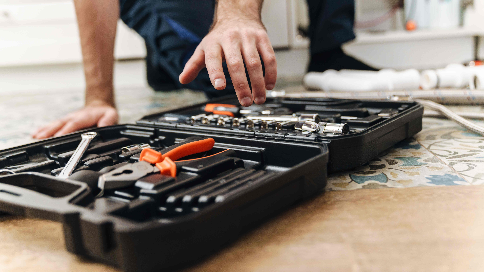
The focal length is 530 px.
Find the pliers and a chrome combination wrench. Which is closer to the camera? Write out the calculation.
Pliers: pixel (148, 159), depth ≈ 59.2 cm
Chrome combination wrench: pixel (77, 155), depth ≈ 66.0 cm
Depths: 59.2 < 66.0
Answer: pliers
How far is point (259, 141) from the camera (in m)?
0.641
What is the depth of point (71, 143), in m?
0.731
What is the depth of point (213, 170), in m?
0.579
